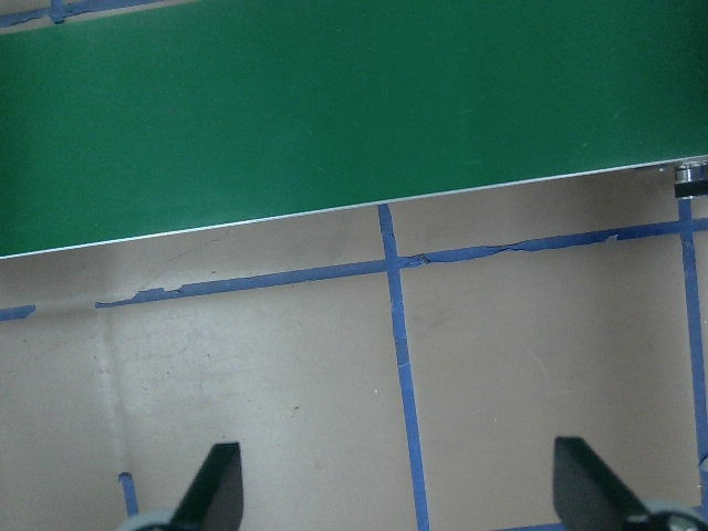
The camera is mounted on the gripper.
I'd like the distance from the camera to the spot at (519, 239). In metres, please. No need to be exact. The depth is 0.42 m.
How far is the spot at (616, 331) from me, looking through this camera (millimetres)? That's 420 mm.
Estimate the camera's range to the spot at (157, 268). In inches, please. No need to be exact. 17 in.
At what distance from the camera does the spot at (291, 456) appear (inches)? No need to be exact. It's roughly 17 in from the lens.
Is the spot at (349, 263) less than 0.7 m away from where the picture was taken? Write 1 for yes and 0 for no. 1
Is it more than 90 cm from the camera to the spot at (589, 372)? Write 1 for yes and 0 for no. 0
